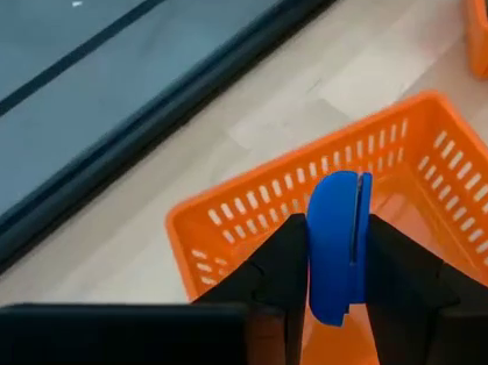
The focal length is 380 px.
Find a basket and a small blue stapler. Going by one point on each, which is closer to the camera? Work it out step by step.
Basket: pixel (432, 208), depth ≈ 22.5 cm
Small blue stapler: pixel (337, 242), depth ≈ 9.4 cm
Comparison: 9.4 < 22.5
Closer: small blue stapler
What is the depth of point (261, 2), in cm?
148.2
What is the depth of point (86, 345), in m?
0.04
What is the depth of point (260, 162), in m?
0.25
